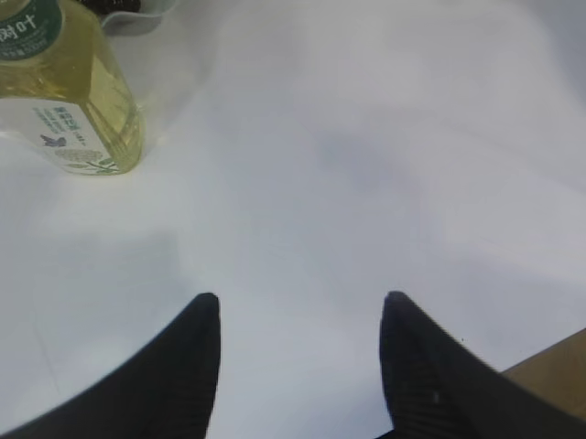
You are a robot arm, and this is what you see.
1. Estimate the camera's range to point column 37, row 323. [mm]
311mm
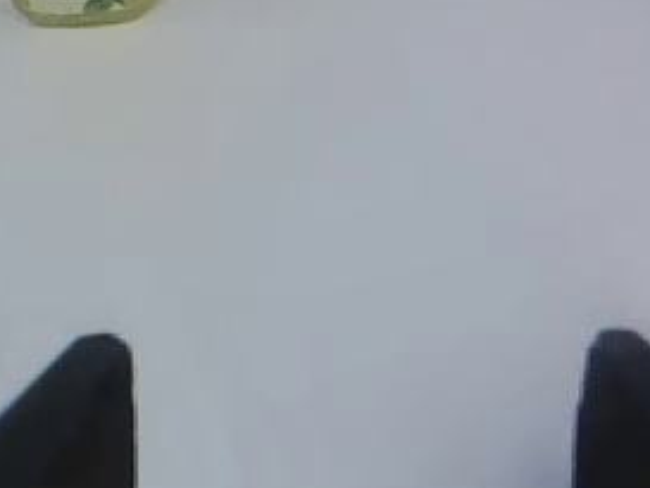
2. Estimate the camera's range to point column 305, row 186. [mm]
429mm
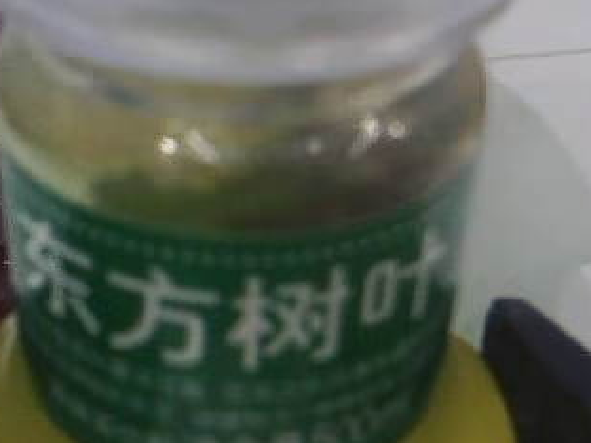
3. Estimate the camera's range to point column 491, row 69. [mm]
439mm
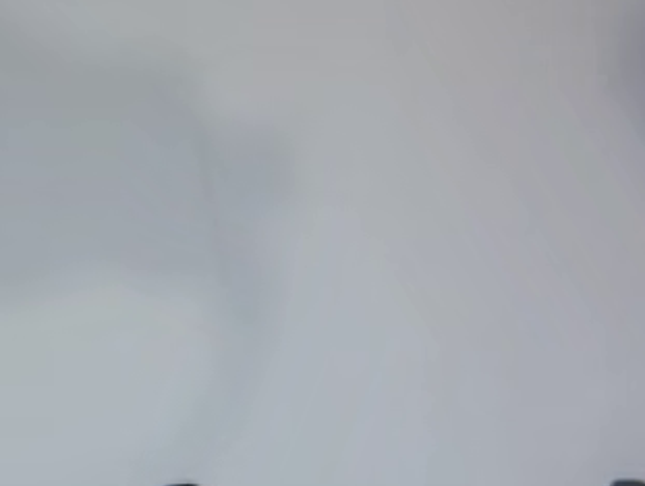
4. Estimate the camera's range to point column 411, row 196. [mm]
310mm
